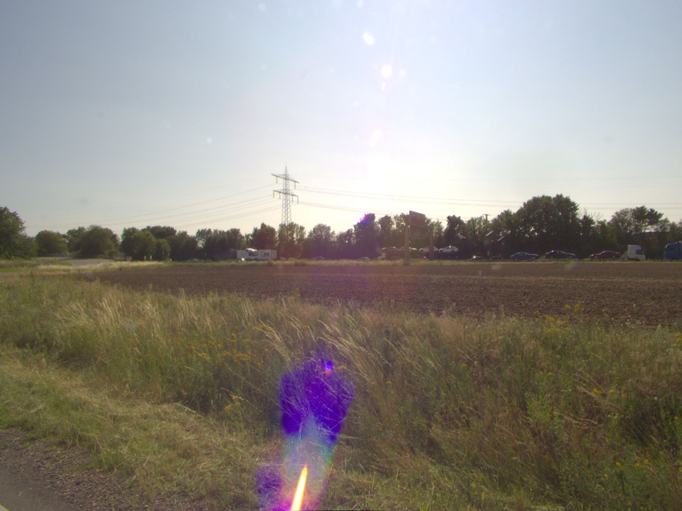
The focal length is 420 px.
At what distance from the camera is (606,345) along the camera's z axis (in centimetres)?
448

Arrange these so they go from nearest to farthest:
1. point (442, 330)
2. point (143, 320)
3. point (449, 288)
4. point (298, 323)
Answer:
point (442, 330), point (298, 323), point (143, 320), point (449, 288)

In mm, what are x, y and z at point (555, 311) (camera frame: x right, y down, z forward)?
(4925, 1232, 9557)

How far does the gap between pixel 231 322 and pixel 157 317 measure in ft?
4.41

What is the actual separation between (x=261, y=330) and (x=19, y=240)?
90.8 metres

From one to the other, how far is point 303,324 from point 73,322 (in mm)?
5508

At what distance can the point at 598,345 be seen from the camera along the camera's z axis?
4.90m

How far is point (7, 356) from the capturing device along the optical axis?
724 cm

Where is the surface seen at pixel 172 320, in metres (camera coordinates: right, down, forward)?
(-3.19, 1.19, 7.95)

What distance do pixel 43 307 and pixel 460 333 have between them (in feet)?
33.1

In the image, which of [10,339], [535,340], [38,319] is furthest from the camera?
[38,319]

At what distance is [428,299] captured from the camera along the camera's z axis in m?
11.9

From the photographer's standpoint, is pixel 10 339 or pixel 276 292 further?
pixel 276 292

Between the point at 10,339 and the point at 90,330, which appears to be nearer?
the point at 90,330

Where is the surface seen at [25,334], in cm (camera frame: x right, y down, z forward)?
(-656, 158, 870)

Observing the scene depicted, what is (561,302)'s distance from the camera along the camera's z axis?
1092cm

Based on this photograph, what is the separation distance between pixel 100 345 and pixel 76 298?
4466mm

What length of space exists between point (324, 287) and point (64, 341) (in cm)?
970

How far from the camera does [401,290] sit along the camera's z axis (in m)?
15.3

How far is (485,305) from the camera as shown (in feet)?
34.6

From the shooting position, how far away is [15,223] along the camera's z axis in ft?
250

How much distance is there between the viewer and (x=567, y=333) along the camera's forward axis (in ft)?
17.8
